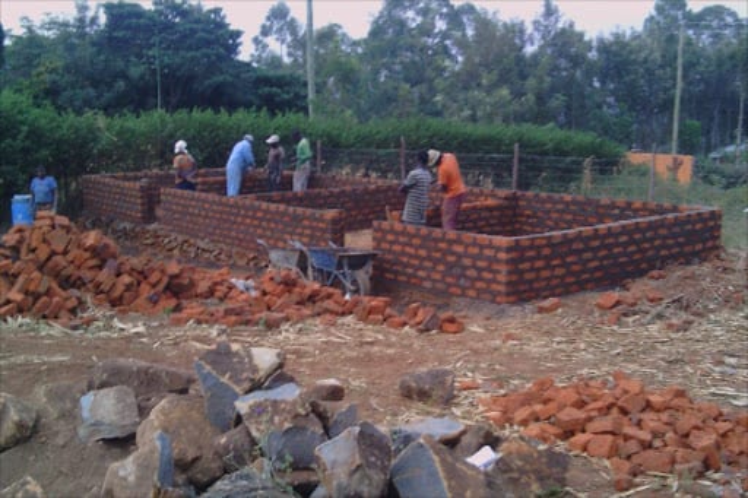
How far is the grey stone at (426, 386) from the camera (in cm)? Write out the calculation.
Edge pixels: (398, 386), (454, 386)
Real size ≈ 36.7 cm
Size in the image = 454 − 398 = 56 px
Focal length ≈ 880 px
Depth = focal length × real size / size in the image = 880 × 36.7 / 56 = 576.7 cm
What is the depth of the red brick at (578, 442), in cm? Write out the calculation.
Edge pixels: (567, 445), (593, 435)
Real size ≈ 15.8 cm
Size in the image = √((593 − 567)² + (445 − 435)²) = 28 px
Depth = focal length × real size / size in the image = 880 × 15.8 / 28 = 496.6 cm
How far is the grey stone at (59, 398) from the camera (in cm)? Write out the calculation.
Edge pixels: (33, 392), (85, 392)
Real size ≈ 34.4 cm
Size in the image = 85 − 33 = 52 px
Depth = focal length × real size / size in the image = 880 × 34.4 / 52 = 582.2 cm
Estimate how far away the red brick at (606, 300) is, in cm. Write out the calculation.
Edge pixels: (594, 304), (620, 297)
Real size ≈ 25.2 cm
Size in the image = √((620 − 594)² + (304 − 297)²) = 27 px
Depth = focal length × real size / size in the image = 880 × 25.2 / 27 = 821.3 cm
